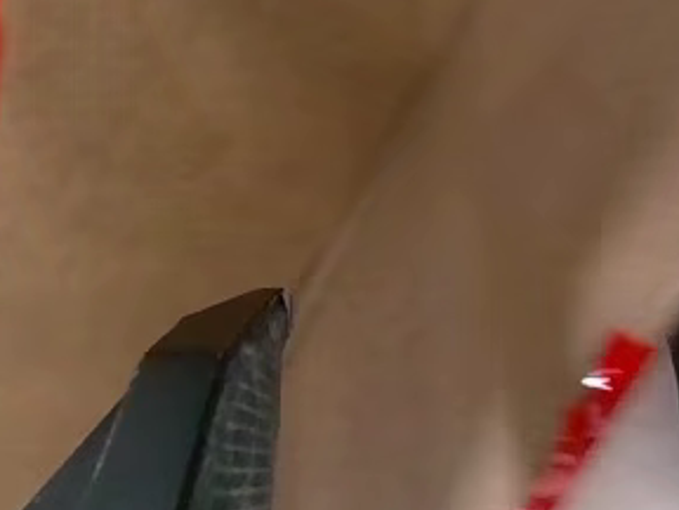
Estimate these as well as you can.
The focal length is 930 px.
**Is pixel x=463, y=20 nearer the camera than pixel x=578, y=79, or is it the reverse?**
pixel x=578, y=79

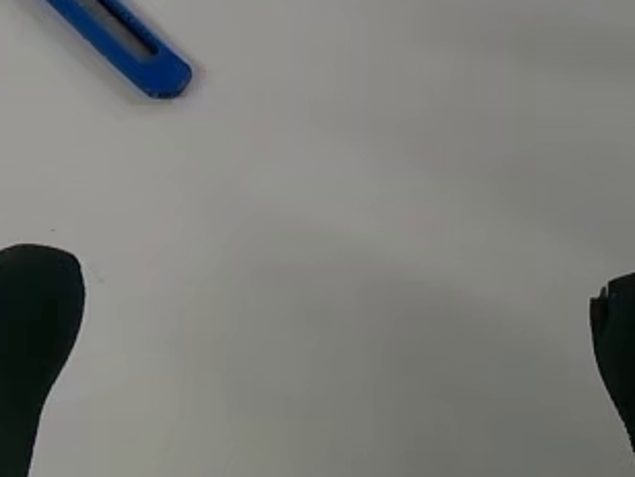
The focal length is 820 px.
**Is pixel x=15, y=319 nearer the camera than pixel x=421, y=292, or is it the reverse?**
pixel x=15, y=319

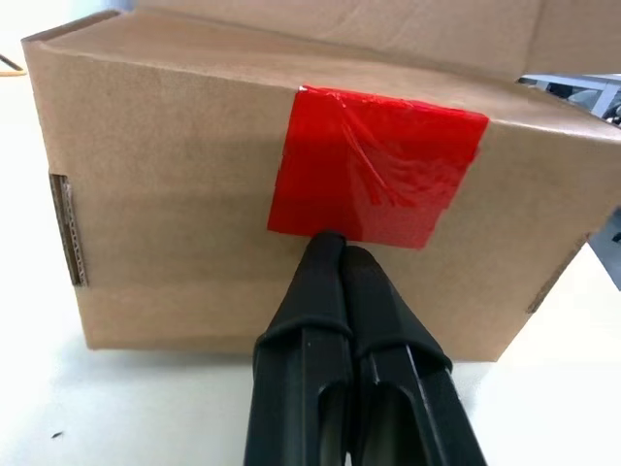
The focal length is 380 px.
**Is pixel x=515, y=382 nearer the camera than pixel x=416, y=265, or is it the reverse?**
pixel x=416, y=265

